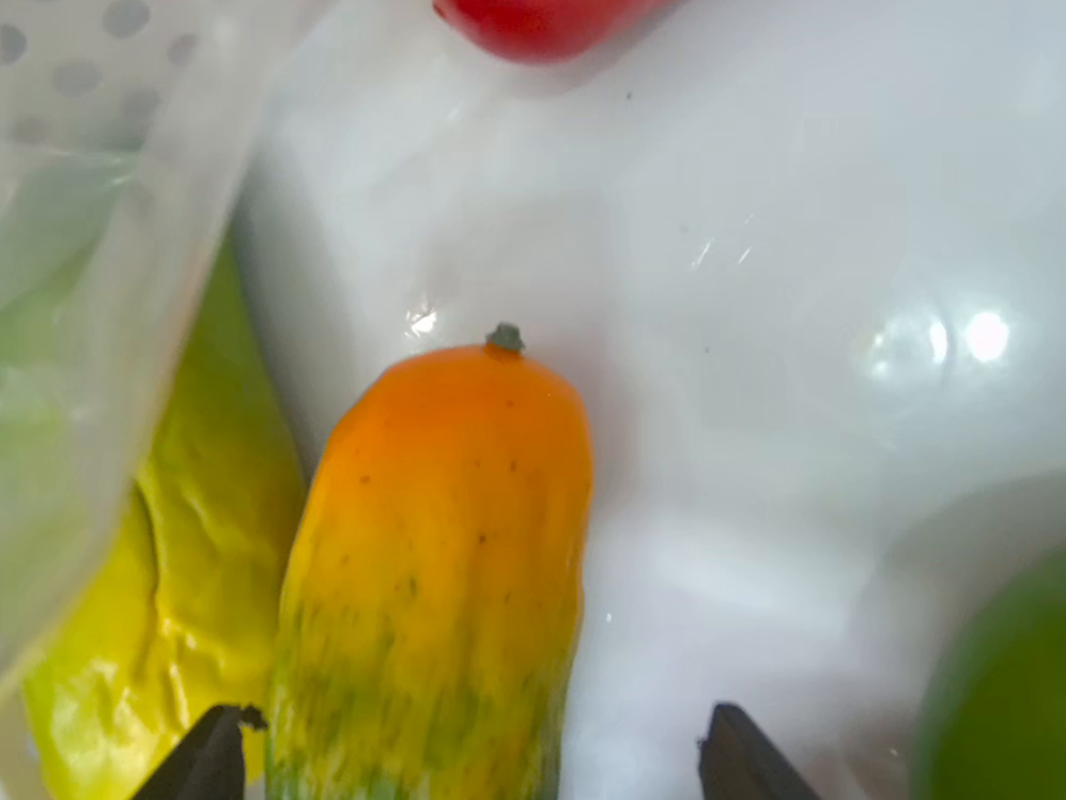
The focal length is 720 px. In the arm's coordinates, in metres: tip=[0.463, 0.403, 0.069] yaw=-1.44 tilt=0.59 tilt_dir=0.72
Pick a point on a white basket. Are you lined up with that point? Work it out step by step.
White basket: pixel (915, 206)
Where the gripper would land: (479, 743)
Error right in the image: about 0.059 m
Error up in the image: about 0.070 m
Image right, in the arm's axes = (cos(yaw), sin(yaw)) = (cos(-1.44), sin(-1.44)) = (0.130, -0.991)
Image up, in the arm's axes = (-sin(yaw), cos(yaw)) = (0.991, 0.130)
Move = error right * image right + error up * image up = 0.059 * (0.130, -0.991) + 0.070 * (0.991, 0.130) = (0.077, -0.049) m
Goal = tip + move = (0.463, 0.403) + (0.077, -0.049) = (0.540, 0.354) m
Distance to move = sqrt(0.077^2 + (-0.049)^2) = 0.091 m
Lined up (within 0.02 m)? 0.091 >= 0.02, so no
